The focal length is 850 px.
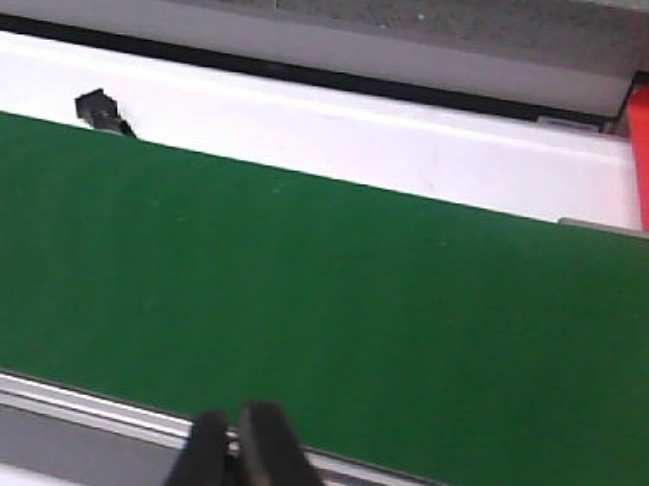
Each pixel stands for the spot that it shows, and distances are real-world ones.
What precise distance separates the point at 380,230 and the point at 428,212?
0.03 meters

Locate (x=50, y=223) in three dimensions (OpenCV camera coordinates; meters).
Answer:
(-0.120, -0.009, 0.365)

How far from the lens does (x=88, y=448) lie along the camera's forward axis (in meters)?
0.33

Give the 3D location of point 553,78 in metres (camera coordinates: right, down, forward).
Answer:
(0.142, -0.103, 0.554)

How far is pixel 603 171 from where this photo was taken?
21.37 inches

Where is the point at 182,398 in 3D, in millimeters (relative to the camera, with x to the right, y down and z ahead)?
(-52, 58, 310)

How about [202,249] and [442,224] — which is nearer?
[202,249]

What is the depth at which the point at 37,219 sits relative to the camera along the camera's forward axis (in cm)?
36.6

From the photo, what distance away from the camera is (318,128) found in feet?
1.80

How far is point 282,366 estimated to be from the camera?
325 millimetres

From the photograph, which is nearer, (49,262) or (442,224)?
(49,262)

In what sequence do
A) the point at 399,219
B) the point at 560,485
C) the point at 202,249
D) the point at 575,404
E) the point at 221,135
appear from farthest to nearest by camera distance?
the point at 221,135 > the point at 399,219 > the point at 202,249 > the point at 575,404 > the point at 560,485

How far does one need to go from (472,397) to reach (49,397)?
15.8 cm

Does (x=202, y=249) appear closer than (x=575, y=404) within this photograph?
No

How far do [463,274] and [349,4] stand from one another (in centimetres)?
22.7

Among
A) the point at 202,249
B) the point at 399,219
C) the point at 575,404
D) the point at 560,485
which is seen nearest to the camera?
the point at 560,485

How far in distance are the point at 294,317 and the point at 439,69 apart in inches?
10.95

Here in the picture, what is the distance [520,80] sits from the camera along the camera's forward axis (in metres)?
0.56

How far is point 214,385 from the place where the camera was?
12.44 inches

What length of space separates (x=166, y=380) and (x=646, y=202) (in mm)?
291

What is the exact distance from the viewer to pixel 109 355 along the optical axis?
0.32 metres

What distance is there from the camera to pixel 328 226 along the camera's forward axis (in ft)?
1.25

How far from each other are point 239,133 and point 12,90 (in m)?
0.16
